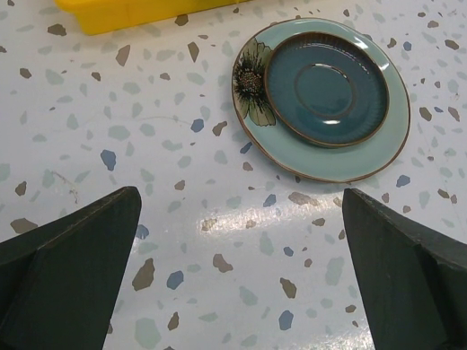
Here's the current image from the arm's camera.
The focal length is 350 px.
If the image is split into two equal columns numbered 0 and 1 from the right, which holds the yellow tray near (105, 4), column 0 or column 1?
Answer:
Column 1
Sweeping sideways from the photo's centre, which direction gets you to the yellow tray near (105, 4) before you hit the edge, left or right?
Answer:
Left
